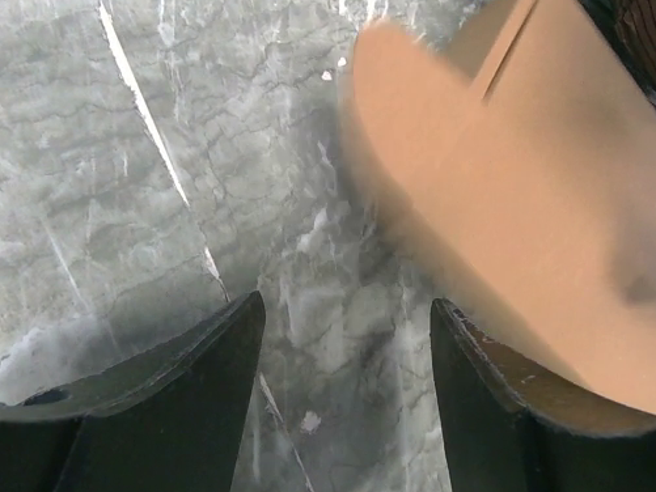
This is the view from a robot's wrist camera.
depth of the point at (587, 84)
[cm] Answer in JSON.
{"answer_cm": 18.3}

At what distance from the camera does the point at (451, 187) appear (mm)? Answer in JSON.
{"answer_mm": 134}

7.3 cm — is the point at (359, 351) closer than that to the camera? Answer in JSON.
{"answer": false}

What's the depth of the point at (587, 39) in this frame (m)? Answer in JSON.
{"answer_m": 0.191}

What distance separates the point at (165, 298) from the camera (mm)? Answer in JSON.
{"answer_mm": 144}

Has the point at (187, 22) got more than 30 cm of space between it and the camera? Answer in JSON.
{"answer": false}

